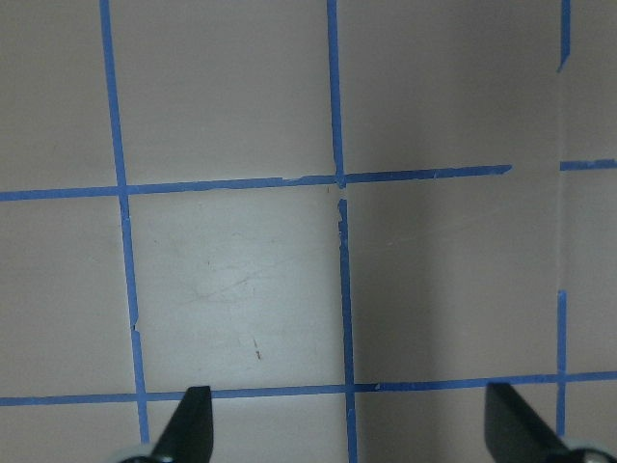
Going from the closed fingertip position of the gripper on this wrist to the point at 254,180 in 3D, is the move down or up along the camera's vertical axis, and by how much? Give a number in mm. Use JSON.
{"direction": "up", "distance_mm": 115}

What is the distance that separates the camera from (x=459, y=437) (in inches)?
20.37

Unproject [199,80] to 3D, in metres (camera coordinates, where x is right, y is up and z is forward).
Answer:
(-0.119, 0.163, 0.477)

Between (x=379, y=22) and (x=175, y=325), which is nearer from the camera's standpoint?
(x=379, y=22)

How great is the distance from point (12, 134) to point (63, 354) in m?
0.252

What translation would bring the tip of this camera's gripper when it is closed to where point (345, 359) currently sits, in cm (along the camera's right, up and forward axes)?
(2.7, -8.6, 34.9)

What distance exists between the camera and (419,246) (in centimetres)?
49.3

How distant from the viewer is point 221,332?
508mm

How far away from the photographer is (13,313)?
50.8cm

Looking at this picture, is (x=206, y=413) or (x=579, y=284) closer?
(x=206, y=413)

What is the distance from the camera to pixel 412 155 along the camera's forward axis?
1.583 ft

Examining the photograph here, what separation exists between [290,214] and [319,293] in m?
0.094

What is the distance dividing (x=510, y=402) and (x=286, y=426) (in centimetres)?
43.7

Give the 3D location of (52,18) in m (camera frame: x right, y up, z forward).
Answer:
(-0.274, 0.227, 0.471)

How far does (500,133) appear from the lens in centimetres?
47.8

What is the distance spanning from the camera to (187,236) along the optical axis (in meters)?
0.496

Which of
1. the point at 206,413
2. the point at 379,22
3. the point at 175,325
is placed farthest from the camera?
the point at 175,325

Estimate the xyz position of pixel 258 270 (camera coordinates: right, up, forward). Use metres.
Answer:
(-0.058, -0.042, 0.499)

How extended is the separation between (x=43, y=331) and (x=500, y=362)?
1.712 ft

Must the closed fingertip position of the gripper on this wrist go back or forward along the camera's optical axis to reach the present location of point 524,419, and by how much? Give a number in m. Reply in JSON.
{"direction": "back", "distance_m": 0.041}

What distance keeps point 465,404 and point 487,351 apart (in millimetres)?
67

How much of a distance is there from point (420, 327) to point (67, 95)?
46.2 centimetres

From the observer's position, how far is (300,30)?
1.541 feet

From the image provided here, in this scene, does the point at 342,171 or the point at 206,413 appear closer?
the point at 206,413

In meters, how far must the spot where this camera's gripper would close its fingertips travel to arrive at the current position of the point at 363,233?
0.341

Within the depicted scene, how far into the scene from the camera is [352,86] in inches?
18.72

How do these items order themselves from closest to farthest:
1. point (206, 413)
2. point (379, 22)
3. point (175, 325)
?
1. point (206, 413)
2. point (379, 22)
3. point (175, 325)
